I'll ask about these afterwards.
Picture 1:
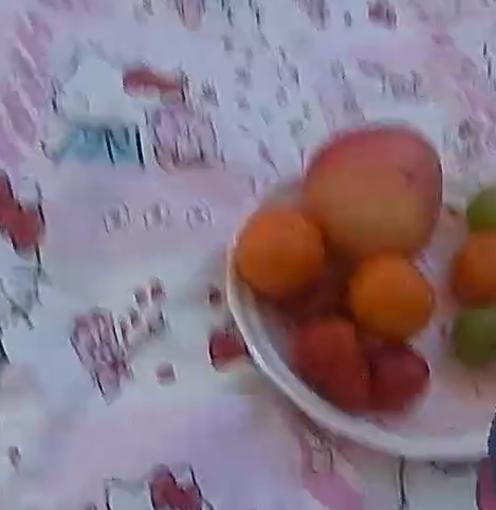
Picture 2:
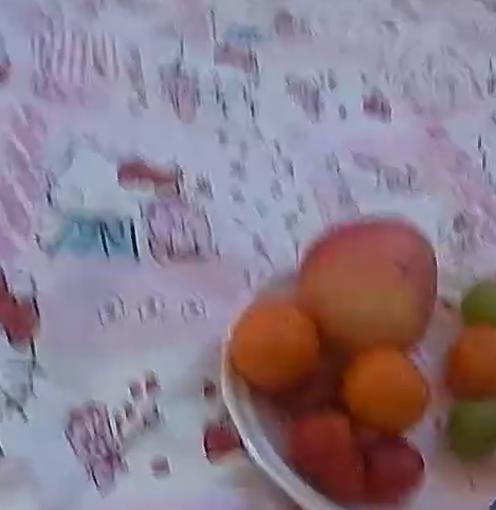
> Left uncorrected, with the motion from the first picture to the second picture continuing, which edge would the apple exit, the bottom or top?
bottom
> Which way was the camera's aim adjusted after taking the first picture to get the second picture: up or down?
up
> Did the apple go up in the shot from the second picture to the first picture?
yes
